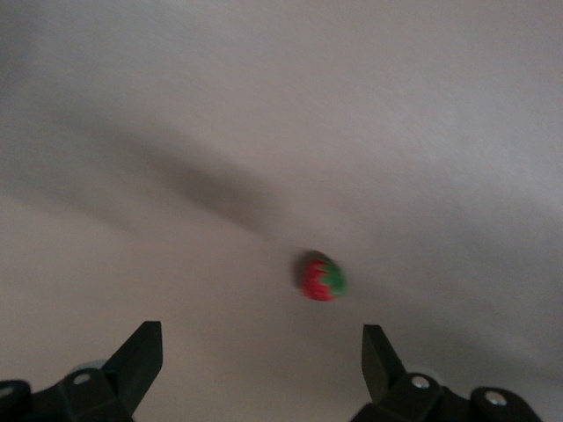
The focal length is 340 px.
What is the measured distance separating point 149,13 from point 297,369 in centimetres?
29.1

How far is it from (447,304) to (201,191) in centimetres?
21.5

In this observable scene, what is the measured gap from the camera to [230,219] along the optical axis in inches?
9.90

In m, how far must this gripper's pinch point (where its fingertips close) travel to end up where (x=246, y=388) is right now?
0.171

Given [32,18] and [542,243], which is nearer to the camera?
[32,18]

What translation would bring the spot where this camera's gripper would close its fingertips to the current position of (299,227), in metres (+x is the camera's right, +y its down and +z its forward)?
(0.022, -0.053, 0.090)

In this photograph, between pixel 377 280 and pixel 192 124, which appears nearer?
pixel 192 124

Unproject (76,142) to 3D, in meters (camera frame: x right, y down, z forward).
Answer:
(-0.143, -0.049, 0.232)

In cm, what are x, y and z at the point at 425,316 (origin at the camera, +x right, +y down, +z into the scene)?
(11.7, 8.4, 28.1)

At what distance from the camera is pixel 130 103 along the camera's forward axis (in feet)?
0.733

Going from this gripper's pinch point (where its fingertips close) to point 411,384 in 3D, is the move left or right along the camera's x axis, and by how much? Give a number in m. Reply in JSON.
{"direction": "right", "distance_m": 0.049}

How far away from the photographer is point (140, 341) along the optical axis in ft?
0.426

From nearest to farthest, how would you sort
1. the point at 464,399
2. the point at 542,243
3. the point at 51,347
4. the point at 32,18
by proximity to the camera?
1. the point at 464,399
2. the point at 32,18
3. the point at 542,243
4. the point at 51,347

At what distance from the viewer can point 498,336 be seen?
0.289 m

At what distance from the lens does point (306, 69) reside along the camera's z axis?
0.713 ft

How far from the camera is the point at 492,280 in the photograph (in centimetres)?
27.0

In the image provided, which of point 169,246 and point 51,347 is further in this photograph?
point 51,347

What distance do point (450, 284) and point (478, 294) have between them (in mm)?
26

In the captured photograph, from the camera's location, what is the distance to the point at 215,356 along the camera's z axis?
0.962 ft

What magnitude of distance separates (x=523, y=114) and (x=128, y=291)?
12.46 inches

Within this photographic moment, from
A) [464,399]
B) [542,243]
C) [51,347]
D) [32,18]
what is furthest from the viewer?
[51,347]

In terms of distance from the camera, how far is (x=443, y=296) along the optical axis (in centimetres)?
27.5

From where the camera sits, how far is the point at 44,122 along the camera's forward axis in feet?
0.744

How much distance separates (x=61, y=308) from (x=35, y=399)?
20.6 cm

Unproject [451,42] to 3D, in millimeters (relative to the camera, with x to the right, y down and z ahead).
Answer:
(105, -108, 213)

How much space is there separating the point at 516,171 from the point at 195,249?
0.241 meters

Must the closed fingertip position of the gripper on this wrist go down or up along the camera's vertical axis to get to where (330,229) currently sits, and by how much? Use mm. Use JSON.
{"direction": "up", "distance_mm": 51}
